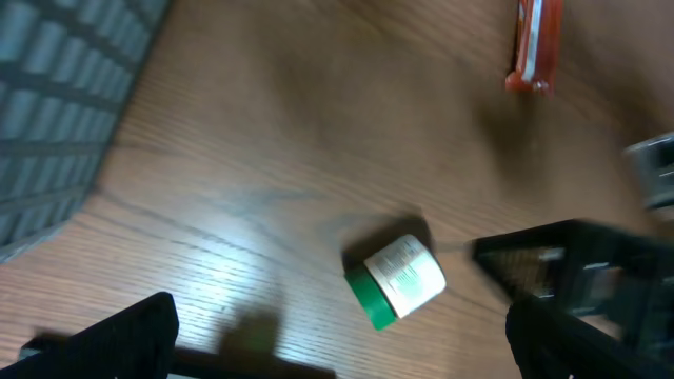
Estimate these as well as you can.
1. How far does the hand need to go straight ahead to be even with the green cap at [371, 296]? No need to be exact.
roughly 17 cm
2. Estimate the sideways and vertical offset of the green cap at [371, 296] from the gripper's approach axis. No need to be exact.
3 cm right, 15 cm down
